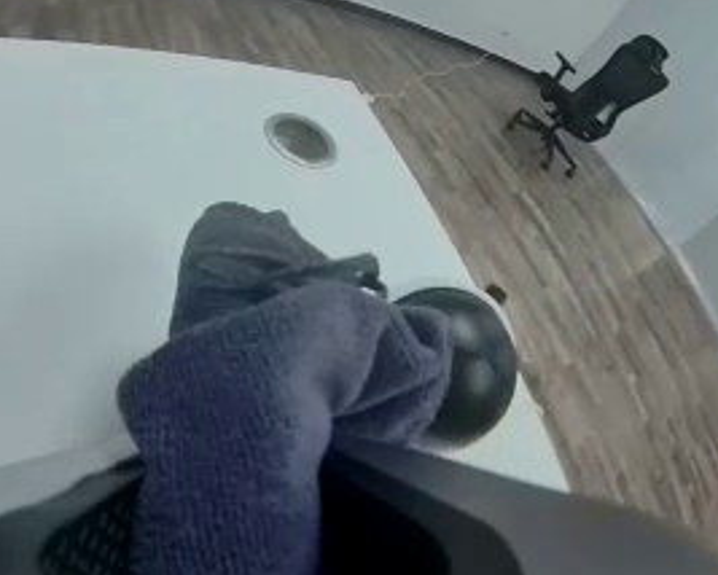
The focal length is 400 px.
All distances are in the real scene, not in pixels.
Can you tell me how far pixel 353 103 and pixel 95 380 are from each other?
354mm

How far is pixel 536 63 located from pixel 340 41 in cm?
260.6

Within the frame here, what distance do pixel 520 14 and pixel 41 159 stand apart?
4058 millimetres

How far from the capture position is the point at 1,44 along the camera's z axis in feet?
0.649

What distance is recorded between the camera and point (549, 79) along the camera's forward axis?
2477mm

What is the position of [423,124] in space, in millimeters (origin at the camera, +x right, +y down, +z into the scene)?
(368, -852, 2102)

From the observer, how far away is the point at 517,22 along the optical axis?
3.208m

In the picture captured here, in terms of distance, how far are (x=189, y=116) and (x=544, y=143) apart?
10.633 feet

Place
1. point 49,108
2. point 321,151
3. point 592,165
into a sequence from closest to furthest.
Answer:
point 49,108, point 321,151, point 592,165

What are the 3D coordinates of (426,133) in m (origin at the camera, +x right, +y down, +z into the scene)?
(0.372, -0.793, 2.069)

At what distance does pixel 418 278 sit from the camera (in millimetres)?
306

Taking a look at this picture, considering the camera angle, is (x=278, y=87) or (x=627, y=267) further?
(x=627, y=267)

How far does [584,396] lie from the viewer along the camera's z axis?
5.356 feet

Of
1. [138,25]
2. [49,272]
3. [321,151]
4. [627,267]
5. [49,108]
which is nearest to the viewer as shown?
[49,272]

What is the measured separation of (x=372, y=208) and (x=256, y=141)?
10.5 centimetres

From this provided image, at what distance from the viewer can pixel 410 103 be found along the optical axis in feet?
7.100

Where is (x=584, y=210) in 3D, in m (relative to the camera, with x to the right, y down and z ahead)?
(1.533, -0.474, 2.672)

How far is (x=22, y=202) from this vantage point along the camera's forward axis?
0.550ft

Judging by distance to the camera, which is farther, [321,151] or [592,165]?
[592,165]

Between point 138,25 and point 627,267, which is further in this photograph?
point 627,267

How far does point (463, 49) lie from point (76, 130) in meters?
3.838

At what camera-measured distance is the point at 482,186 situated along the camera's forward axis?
6.751 ft

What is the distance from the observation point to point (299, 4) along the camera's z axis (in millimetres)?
2253
